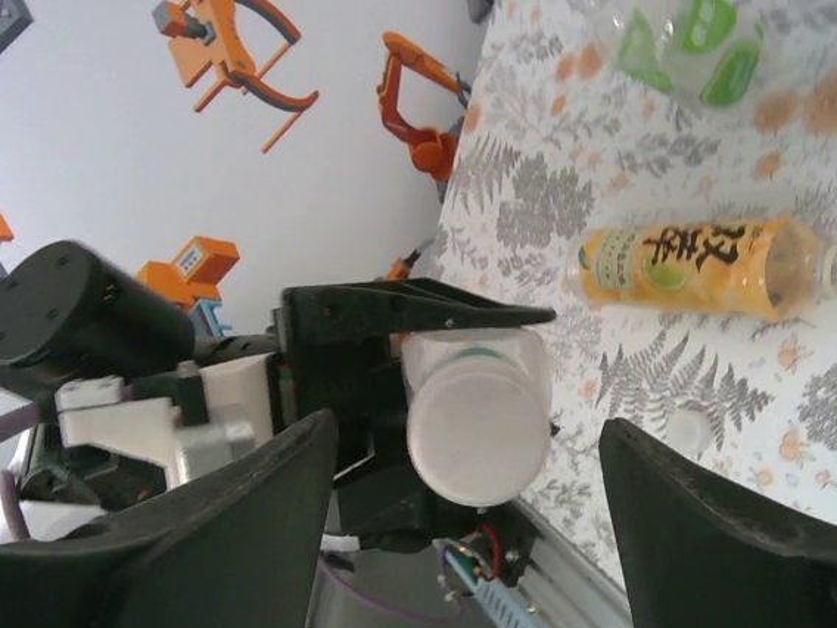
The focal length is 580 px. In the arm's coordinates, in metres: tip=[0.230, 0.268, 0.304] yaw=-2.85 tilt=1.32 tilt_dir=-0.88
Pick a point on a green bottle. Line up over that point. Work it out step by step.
Green bottle: at (678, 44)
Where the gripper would land: (495, 428)
Gap right in the image ≈ -0.057 m (as if seen from straight overhead; perspective puts the point's pixel right of the landing spot)
Gap up in the image ≈ 0.251 m
Image right, in the arm's axes = (cos(yaw), sin(yaw)) = (cos(-2.85), sin(-2.85)) = (-0.958, -0.287)
Image up, in the arm's axes = (-sin(yaw), cos(yaw)) = (0.287, -0.958)
Move = gap right · image right + gap up · image up = -0.057 · (-0.958, -0.287) + 0.251 · (0.287, -0.958) = (0.127, -0.224) m
New position = tip + move = (0.230, 0.268) + (0.127, -0.224) = (0.357, 0.044) m
Length of the move = √(0.127² + (-0.224)²) = 0.257 m
Lined up before the move (within 0.02 m)? 0.257 ≥ 0.02, so no
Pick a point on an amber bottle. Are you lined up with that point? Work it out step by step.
Amber bottle: at (693, 269)
Where the gripper would land: (495, 428)
Gap right in the image ≈ -0.087 m (as if seen from straight overhead; perspective puts the point's pixel right of the landing spot)
Gap up in the image ≈ 0.121 m
Image right, in the arm's axes = (cos(yaw), sin(yaw)) = (cos(-2.85), sin(-2.85)) = (-0.958, -0.287)
Image up, in the arm's axes = (-sin(yaw), cos(yaw)) = (0.287, -0.958)
Move = gap right · image right + gap up · image up = -0.087 · (-0.958, -0.287) + 0.121 · (0.287, -0.958) = (0.118, -0.091) m
New position = tip + move = (0.230, 0.268) + (0.118, -0.091) = (0.348, 0.177) m
Length of the move = √(0.118² + (-0.091)²) = 0.149 m
Lined up (within 0.02 m)? 0.149 ≥ 0.02, so no
